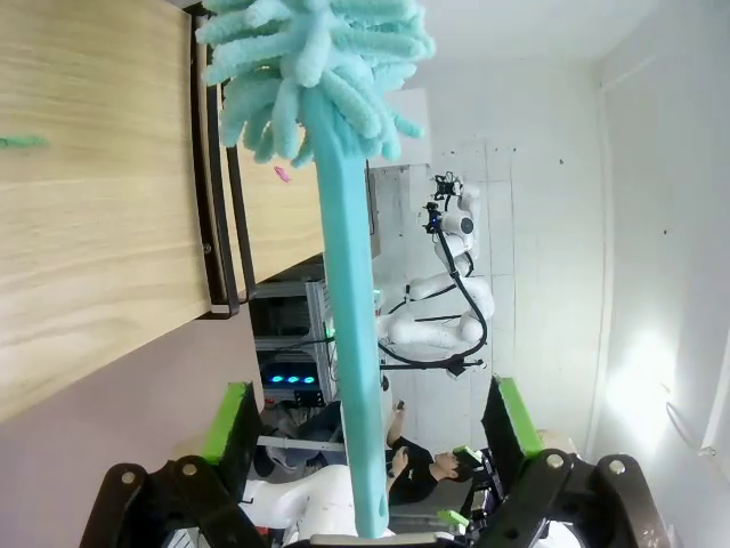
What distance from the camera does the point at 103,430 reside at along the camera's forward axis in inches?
19.22

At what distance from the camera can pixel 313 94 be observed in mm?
105

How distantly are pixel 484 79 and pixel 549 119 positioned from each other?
0.594 meters

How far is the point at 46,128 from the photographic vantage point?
12.4cm

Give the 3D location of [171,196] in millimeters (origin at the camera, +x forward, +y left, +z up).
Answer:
(209, 108, 46)

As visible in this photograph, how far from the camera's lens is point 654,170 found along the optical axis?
6.798 ft

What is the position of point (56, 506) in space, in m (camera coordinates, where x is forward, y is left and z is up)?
(0.372, 0.406, -0.296)

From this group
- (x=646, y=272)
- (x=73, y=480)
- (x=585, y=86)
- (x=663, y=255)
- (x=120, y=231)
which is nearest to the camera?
(x=120, y=231)

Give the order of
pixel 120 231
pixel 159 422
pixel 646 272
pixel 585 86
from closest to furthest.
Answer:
pixel 120 231, pixel 159 422, pixel 646 272, pixel 585 86

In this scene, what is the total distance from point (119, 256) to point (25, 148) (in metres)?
0.071

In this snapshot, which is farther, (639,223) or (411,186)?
(411,186)

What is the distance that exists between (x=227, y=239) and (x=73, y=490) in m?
0.473

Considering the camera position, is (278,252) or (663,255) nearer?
(278,252)

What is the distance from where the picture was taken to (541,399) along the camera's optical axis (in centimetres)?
341.7

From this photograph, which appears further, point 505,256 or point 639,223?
point 505,256

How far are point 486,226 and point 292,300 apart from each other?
1656 millimetres

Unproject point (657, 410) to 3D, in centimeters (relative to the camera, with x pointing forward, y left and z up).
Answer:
(205.8, -182.5, -81.5)

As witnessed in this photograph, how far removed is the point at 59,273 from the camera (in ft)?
0.447

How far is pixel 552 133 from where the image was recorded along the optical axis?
9.423 feet

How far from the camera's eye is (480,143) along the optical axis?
3029mm

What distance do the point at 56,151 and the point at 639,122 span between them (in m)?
2.952

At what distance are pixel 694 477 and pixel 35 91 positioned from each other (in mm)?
2551

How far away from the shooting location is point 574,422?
3.389 metres
